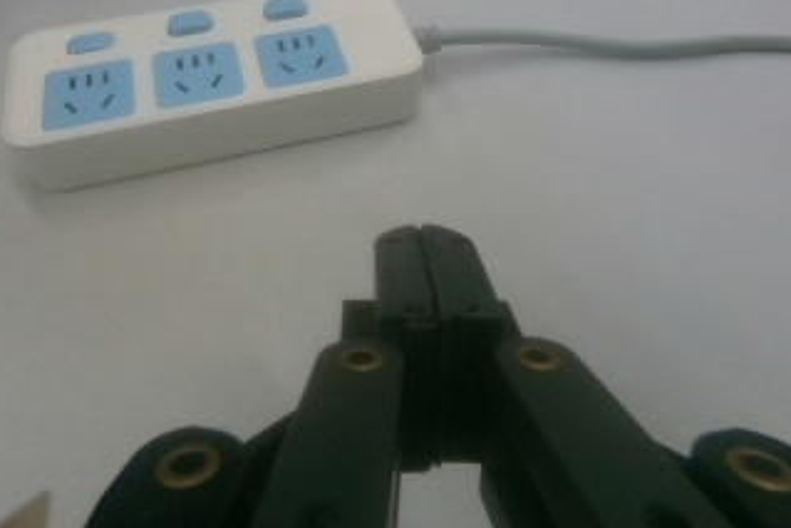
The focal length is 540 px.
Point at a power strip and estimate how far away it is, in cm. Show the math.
Location: (147, 92)
Edge pixels: (5, 119), (411, 38)
Apparent size = √((411 - 5)² + (119 - 38)²) = 414 px
Physical size ≈ 16.3 cm
Distance from the camera = focal length · physical size / apparent size = 540 · 16.3 / 414 = 21.3 cm
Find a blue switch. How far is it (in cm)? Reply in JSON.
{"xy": [281, 8], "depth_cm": 23.7}
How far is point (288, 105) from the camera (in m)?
0.215
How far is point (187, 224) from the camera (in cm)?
21.2
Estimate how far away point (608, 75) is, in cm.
26.3
